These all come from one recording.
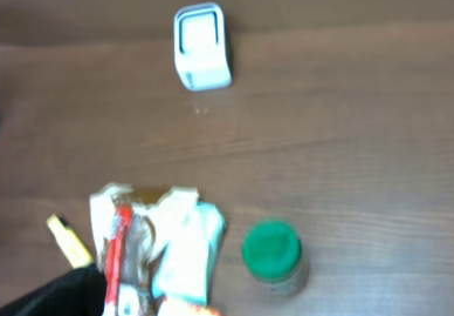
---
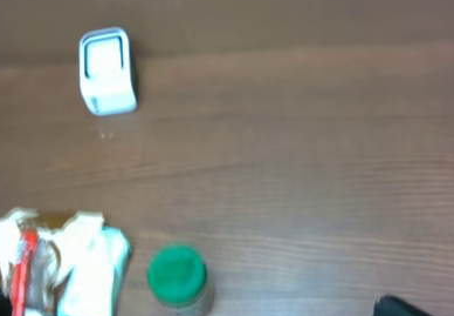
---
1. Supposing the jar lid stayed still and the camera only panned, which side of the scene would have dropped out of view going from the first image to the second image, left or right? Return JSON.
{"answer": "left"}
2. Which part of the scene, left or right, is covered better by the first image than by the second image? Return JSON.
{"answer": "left"}
